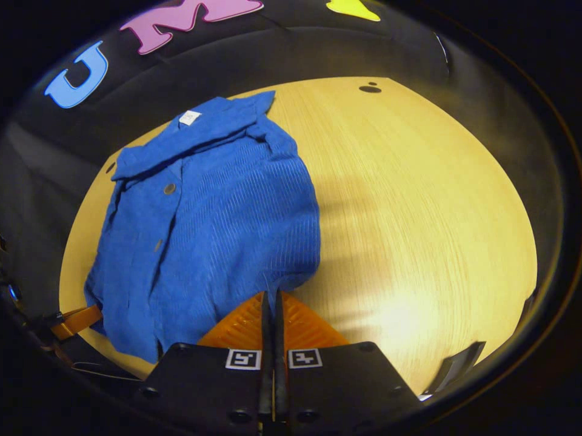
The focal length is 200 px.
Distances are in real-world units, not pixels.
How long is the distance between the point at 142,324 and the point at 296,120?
0.414 meters

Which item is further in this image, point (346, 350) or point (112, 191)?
point (112, 191)

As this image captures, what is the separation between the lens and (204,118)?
367mm

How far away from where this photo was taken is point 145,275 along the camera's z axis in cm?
17.4

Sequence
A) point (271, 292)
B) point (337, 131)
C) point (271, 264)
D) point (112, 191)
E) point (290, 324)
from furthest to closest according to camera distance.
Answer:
1. point (112, 191)
2. point (337, 131)
3. point (271, 264)
4. point (271, 292)
5. point (290, 324)

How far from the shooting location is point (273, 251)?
172mm

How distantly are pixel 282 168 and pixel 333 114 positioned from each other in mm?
190

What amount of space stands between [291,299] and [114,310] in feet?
0.847

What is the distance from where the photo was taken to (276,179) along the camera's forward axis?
21.2 cm

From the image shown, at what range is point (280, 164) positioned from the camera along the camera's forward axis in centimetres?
21.6

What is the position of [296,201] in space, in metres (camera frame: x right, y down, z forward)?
(0.005, -0.019, 0.197)

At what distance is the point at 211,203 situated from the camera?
220 mm

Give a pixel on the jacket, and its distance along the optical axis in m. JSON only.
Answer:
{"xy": [216, 224], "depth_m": 0.199}

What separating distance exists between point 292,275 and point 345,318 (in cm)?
6.4

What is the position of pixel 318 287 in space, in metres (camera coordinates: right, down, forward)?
(0.025, 0.068, 0.158)

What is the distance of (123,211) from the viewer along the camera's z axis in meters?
0.262

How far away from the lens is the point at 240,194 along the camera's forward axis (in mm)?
215
